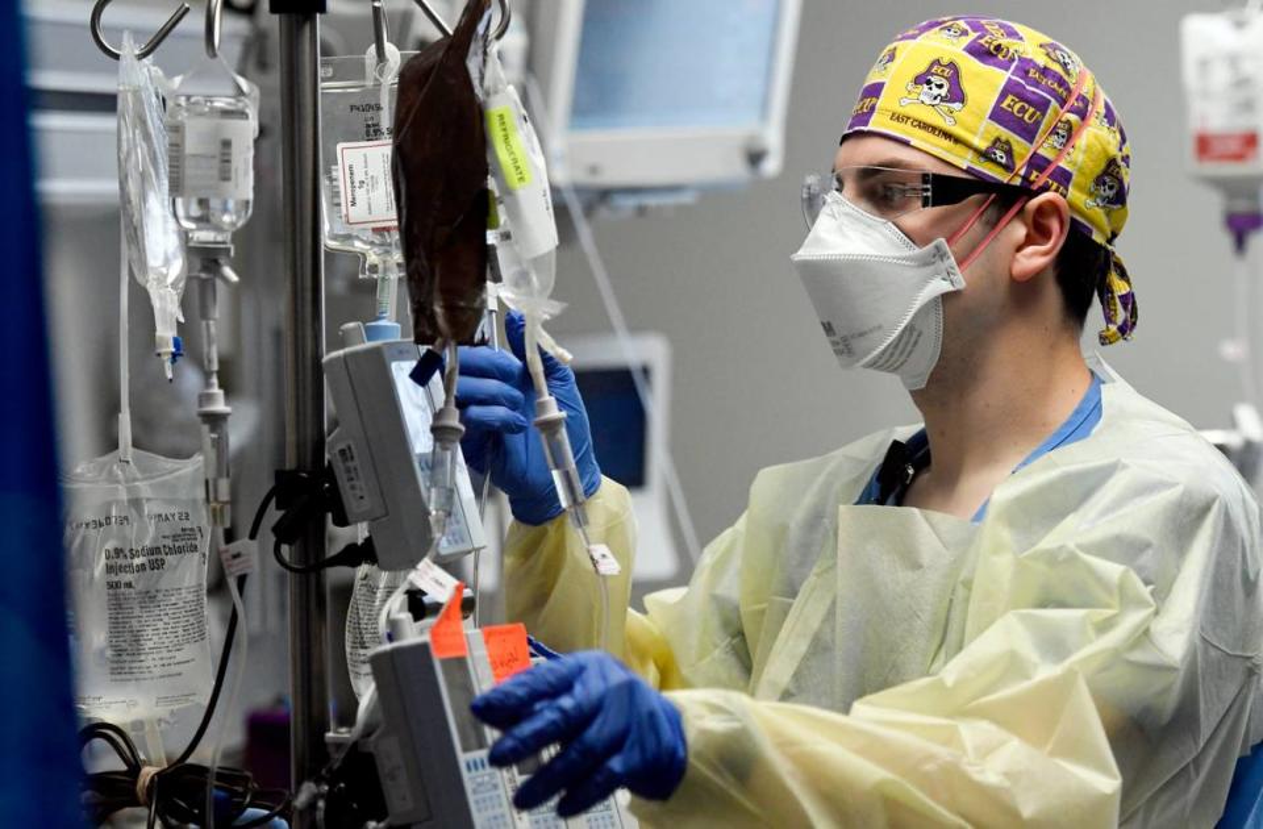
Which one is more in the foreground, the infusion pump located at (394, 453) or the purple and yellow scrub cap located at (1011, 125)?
the infusion pump
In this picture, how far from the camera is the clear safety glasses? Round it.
6ft
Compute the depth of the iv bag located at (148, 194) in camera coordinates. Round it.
5ft
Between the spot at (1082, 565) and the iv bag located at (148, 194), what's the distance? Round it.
2ft
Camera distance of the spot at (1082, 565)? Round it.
5ft
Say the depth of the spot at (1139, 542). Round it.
5ft
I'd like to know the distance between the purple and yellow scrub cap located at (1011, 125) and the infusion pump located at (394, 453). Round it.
2ft
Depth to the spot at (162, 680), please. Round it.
5ft
